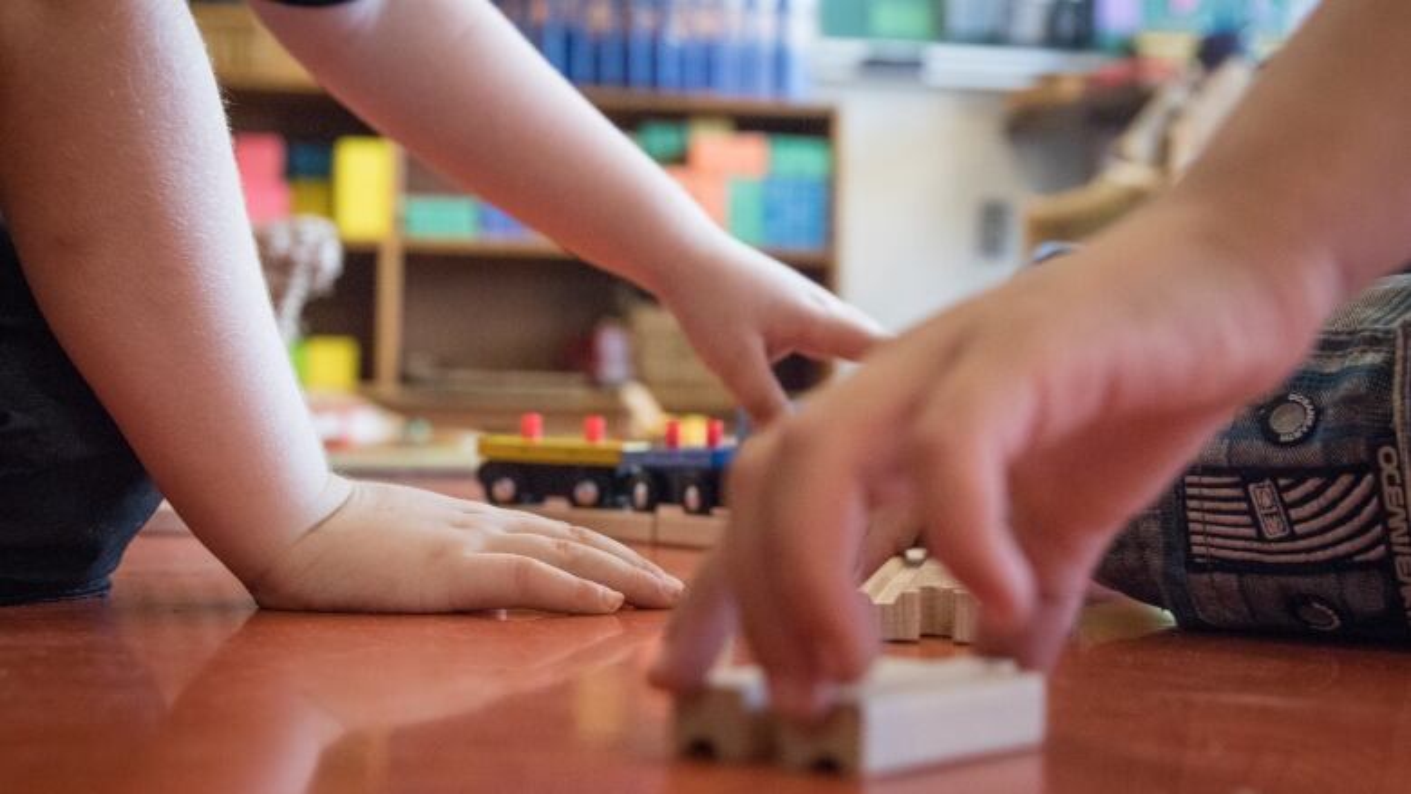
Report the depth value at the yellow block on shelf at 364,187. Roughly 3.21 m
Roughly how long would you say the yellow block on shelf at 364,187 is? Roughly 0.13 m
For this image, determine the depth of the toy train. Roughly 1.71 m
